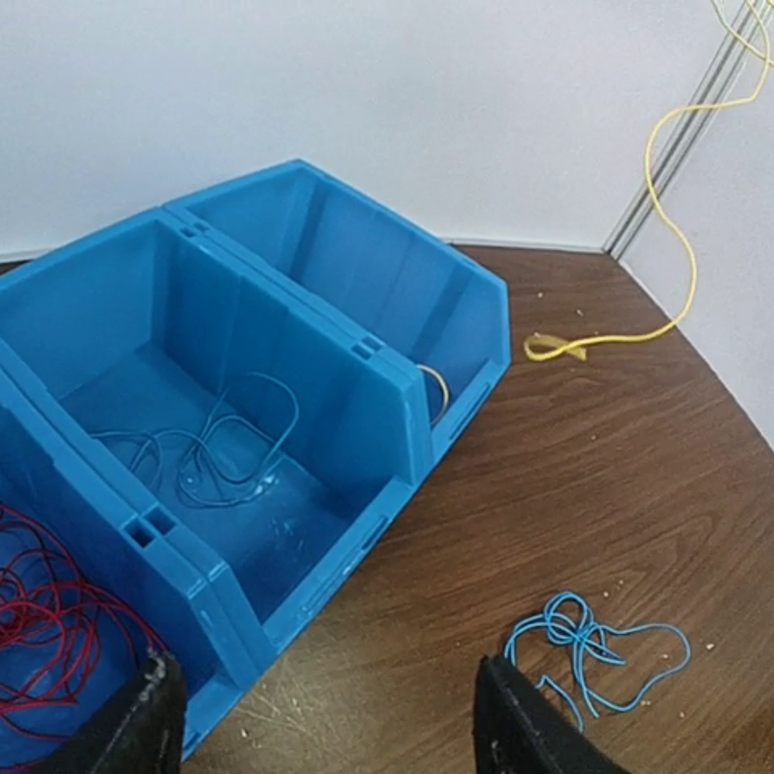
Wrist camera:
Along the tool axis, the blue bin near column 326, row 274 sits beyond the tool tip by 40.7 cm.
